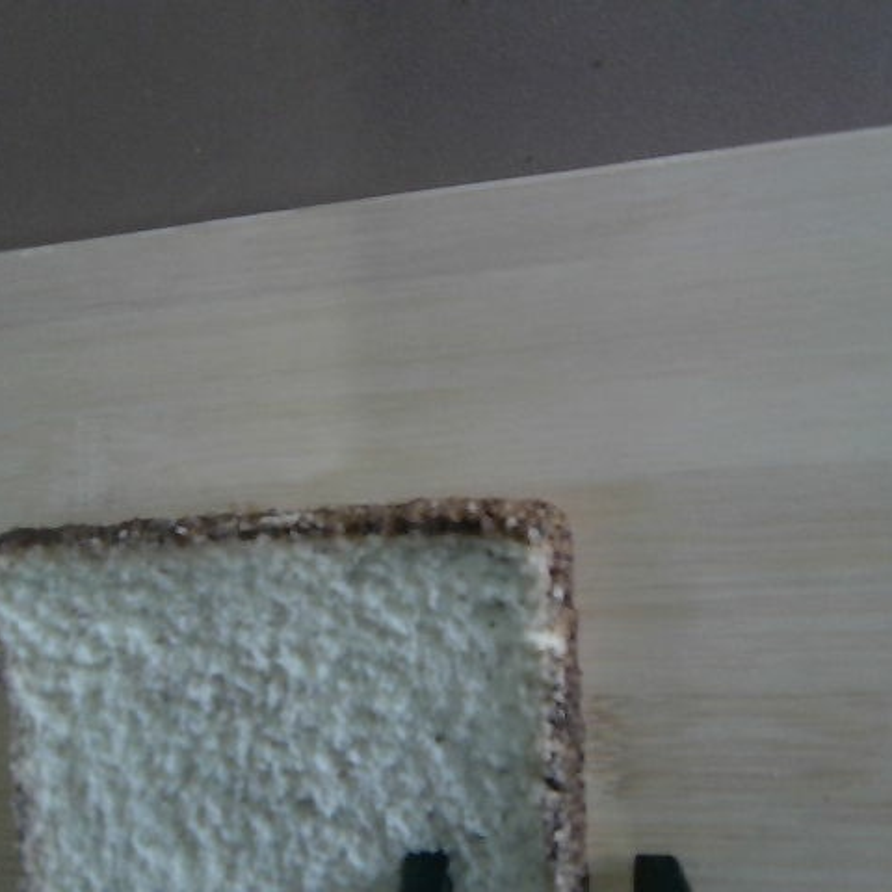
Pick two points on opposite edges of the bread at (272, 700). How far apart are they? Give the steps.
True span ≈ 10.3 cm
Edges: (9, 707), (581, 693)
Span in pixels = √((581 - 9)² + (707 - 693)²) = 572 px
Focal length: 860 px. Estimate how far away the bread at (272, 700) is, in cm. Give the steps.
Depth = focal length × true span / span in pixels = 860 × 10.3 / 572 = 15.5 cm
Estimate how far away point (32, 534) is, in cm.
15.7
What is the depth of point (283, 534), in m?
0.145
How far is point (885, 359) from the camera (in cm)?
14.3
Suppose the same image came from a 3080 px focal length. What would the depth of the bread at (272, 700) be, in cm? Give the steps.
Depth = focal length × true span / span in pixels = 3080 × 10.3 / 572 = 55.5 cm
